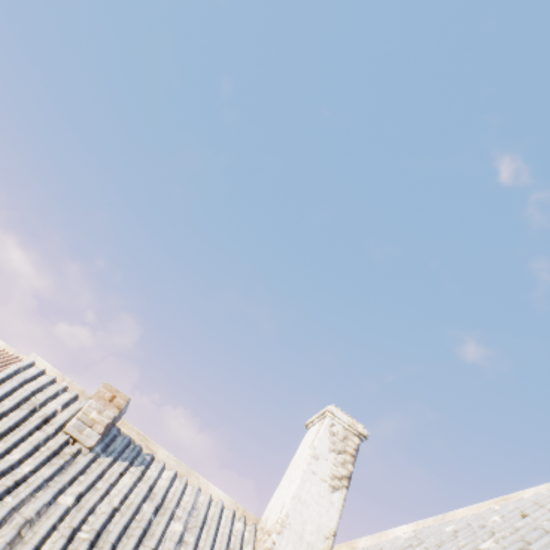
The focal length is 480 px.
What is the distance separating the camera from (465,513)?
5.58m

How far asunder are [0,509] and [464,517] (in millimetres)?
5123

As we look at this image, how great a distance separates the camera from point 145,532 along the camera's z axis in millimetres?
6297

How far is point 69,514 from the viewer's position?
567cm

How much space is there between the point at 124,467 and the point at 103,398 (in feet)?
3.77

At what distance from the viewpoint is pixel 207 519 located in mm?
7495

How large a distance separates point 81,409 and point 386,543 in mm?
5157

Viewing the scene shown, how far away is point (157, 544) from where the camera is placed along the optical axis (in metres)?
6.23

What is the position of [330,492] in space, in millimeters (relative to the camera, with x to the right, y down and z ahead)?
(888, 3755, 8175)

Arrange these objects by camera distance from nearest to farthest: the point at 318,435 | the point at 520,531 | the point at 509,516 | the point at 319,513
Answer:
the point at 520,531 → the point at 509,516 → the point at 319,513 → the point at 318,435

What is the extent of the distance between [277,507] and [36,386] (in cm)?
452

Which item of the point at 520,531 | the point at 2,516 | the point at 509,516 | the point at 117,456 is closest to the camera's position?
the point at 520,531

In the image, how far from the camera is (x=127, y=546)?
5849mm

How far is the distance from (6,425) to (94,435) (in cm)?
135

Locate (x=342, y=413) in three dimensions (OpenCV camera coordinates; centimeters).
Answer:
(123, 272, 932)

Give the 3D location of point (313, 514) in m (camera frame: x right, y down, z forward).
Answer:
(0.59, 3.96, 7.78)

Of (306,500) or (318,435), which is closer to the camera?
(306,500)

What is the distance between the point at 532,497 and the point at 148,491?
516 cm

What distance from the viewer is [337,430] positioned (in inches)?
357

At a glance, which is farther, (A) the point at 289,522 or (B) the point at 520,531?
(A) the point at 289,522

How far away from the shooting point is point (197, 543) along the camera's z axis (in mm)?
6814

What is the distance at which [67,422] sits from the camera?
7.25 meters

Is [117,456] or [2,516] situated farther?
[117,456]
